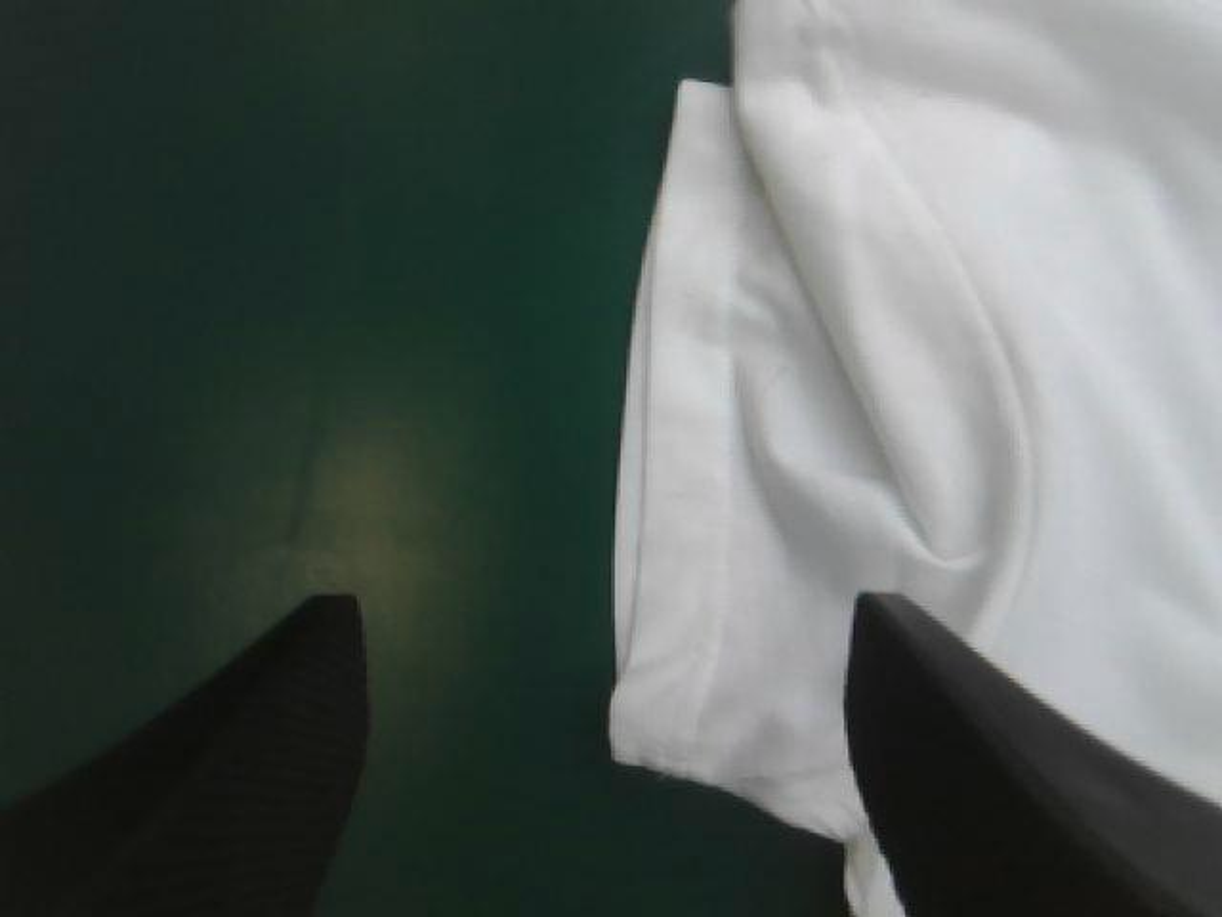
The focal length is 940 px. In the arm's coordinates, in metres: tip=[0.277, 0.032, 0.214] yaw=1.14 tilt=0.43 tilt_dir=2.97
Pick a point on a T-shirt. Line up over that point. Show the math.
T-shirt: at (927, 367)
Going straight down, the gripper lands at: (669, 550)
Error right in the image: about 0.070 m
Error up in the image: about 0.046 m
Image right, in the arm's axes = (cos(yaw), sin(yaw)) = (cos(1.14), sin(1.14)) = (0.418, 0.909)
Image up, in the arm's axes = (-sin(yaw), cos(yaw)) = (-0.909, 0.418)
Move = error right * image right + error up * image up = 0.070 * (0.418, 0.909) + 0.046 * (-0.909, 0.418) = (-0.013, 0.083) m
New position = tip + move = (0.277, 0.032) + (-0.013, 0.083) = (0.264, 0.115) m
Length of the move = sqrt((-0.013)^2 + 0.083^2) = 0.084 m
Lined up to begin with (within 0.02 m)? 0.084 >= 0.02, so no
